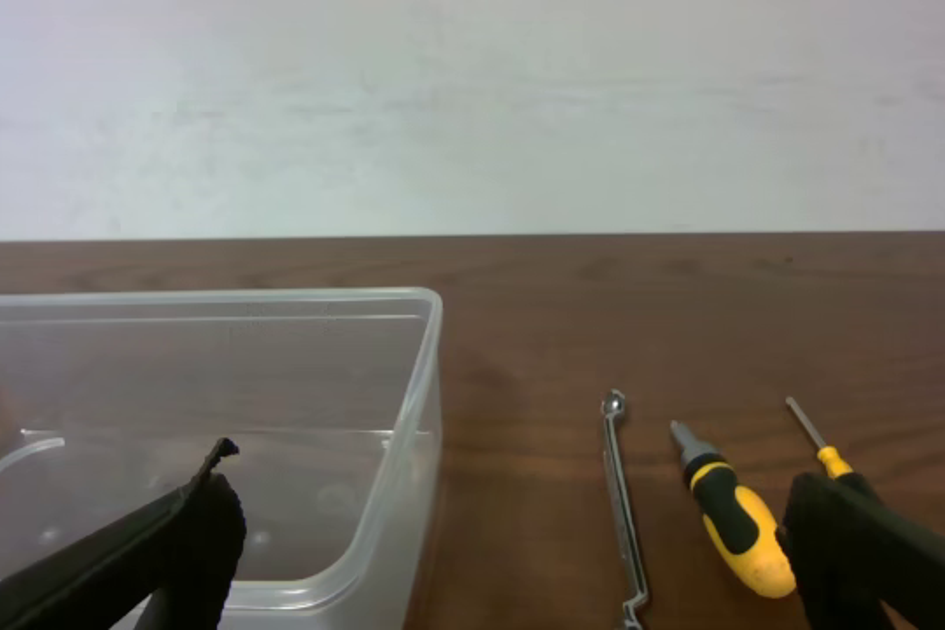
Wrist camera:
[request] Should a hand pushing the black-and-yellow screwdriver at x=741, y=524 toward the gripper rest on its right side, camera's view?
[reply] Yes
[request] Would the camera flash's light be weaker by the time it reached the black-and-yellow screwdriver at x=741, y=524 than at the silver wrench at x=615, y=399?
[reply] No
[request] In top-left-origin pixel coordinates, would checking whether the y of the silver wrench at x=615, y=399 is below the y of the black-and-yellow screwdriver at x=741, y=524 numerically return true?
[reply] Yes
